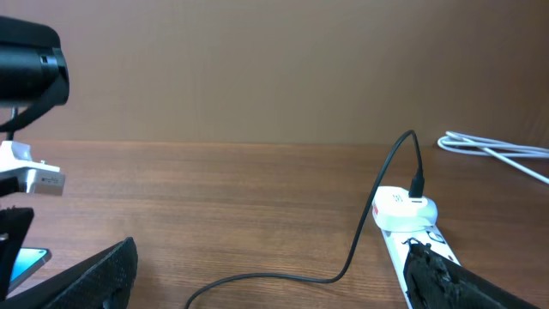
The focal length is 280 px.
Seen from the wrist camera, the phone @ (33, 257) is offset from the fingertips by 25 centimeters to the left.
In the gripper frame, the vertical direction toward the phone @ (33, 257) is down.
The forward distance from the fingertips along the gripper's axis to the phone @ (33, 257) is 15 centimeters.
